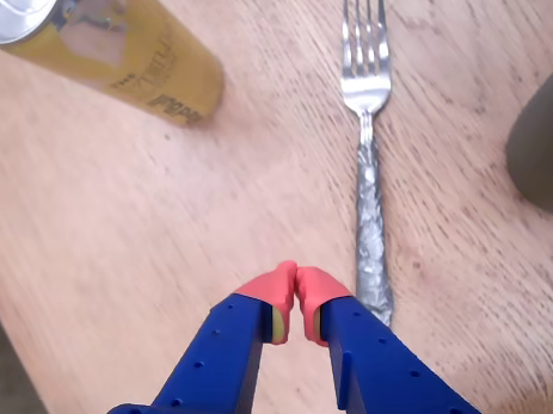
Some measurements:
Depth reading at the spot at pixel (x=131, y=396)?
45.6 centimeters.
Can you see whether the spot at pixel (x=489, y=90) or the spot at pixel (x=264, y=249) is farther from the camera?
The spot at pixel (x=264, y=249).
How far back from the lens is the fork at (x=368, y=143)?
37.1 centimeters.
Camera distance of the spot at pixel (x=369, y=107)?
37.0 centimeters.
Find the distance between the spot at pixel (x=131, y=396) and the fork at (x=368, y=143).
20.9 centimeters.
